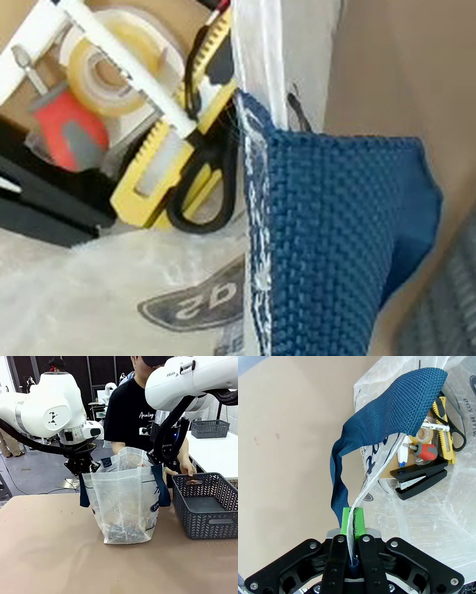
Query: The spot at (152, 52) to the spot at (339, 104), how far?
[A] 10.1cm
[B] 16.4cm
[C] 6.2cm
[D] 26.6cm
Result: A
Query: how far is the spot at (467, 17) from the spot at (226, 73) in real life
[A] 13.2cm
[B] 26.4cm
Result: A
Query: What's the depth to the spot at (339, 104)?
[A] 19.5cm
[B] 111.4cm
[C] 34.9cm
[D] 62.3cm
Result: C
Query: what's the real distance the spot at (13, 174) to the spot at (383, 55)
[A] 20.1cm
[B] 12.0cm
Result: A
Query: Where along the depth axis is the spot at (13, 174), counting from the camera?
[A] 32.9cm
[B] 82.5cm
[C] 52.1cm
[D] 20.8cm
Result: A
